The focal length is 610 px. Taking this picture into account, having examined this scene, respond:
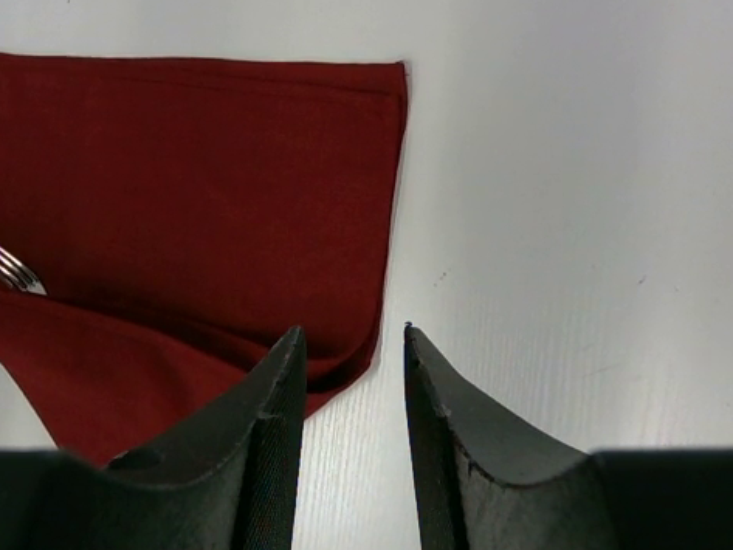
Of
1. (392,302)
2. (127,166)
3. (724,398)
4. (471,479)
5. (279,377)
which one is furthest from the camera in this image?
(127,166)

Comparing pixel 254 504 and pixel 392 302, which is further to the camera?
pixel 392 302

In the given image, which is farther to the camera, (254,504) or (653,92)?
(653,92)

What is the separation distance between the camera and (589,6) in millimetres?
318

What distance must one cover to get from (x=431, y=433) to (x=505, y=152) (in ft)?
0.895

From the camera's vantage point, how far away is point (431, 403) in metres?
0.095

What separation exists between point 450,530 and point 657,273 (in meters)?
0.283

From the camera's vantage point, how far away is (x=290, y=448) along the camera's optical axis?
10.5 cm

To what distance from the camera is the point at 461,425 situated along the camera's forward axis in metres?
0.086

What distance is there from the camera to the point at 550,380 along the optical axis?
332 mm

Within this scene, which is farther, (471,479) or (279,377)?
(279,377)

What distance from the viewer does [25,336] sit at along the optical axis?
1.408ft

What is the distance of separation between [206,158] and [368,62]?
0.406 ft

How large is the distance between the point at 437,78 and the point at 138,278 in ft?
0.789

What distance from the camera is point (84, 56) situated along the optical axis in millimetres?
432

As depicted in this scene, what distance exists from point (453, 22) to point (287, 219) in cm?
15.3

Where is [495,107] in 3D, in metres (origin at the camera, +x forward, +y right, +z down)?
(0.337, 0.072, -0.094)

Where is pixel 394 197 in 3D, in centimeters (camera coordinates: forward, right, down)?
(35.7, 1.6, -4.6)

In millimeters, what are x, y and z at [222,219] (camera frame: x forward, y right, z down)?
(394, -94, -37)

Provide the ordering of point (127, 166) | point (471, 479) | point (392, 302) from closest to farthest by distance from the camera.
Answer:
point (471, 479) → point (392, 302) → point (127, 166)

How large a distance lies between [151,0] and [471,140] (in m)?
0.250

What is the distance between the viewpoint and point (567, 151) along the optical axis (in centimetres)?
32.5

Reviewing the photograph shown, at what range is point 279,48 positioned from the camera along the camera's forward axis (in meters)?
0.380
